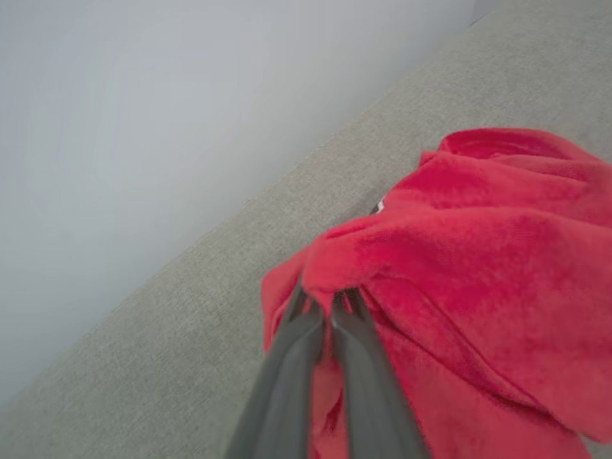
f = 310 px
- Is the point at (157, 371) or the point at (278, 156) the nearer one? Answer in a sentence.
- Measured from the camera, the closer of the point at (157, 371) and the point at (278, 156) is the point at (157, 371).
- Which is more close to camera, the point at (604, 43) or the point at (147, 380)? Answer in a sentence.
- Comparing the point at (604, 43) with the point at (147, 380), the nearer to the camera is the point at (147, 380).
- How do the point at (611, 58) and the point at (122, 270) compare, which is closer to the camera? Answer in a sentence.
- Of the point at (611, 58) and the point at (122, 270), the camera is closer to the point at (611, 58).
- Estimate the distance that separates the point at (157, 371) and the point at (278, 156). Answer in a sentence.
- The real-world distance between the point at (157, 371) and the point at (278, 156) is approximately 26.0 cm.
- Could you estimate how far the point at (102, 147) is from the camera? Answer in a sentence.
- From where the picture was taken, the point at (102, 147) is about 27.0 cm away.
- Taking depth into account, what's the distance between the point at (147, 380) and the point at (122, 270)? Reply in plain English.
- Straight-line distance, the point at (147, 380) to the point at (122, 270): 19.3 cm.
